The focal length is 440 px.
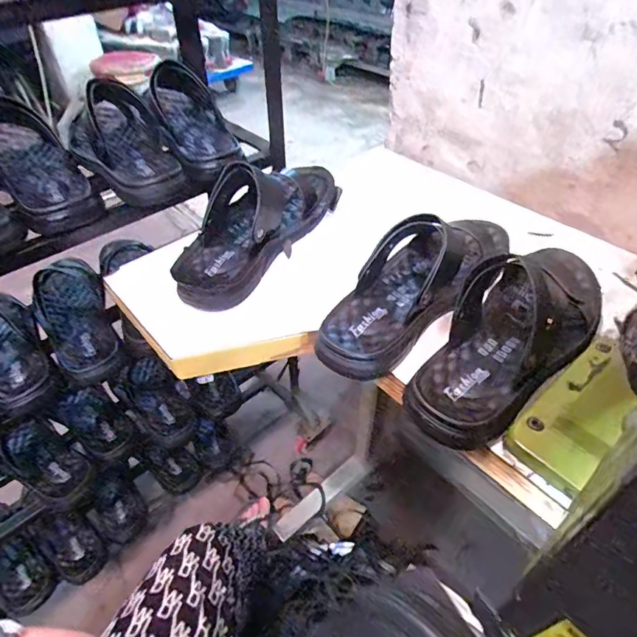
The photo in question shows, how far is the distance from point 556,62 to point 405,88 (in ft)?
0.941

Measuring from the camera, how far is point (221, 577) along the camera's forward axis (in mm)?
587

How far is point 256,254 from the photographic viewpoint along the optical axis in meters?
0.557

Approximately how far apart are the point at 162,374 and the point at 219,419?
215 millimetres

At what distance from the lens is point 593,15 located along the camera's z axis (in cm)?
63.0

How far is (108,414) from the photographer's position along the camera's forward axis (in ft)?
2.967

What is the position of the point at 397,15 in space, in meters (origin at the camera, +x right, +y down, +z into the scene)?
(0.149, -0.573, 0.842)

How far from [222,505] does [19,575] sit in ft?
1.441

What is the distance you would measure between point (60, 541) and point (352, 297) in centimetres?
83.8

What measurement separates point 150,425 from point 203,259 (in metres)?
0.544

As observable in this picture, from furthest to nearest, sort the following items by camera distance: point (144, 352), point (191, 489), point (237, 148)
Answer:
point (191, 489), point (144, 352), point (237, 148)

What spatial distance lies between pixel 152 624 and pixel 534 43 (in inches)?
37.90

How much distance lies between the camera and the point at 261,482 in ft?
3.913

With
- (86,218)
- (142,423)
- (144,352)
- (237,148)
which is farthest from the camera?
(142,423)

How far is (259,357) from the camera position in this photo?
519 millimetres

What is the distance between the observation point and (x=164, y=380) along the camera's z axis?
0.945 m

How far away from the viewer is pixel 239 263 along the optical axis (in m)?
0.557

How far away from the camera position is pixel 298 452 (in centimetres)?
118.6

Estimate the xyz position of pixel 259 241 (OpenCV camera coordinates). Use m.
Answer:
(-0.073, -0.096, 0.555)

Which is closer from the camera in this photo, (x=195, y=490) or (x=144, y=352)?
(x=144, y=352)

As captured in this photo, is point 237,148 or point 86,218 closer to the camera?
point 86,218

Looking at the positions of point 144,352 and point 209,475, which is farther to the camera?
point 209,475

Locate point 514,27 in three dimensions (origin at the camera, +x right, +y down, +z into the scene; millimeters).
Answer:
(311, -462, 707)
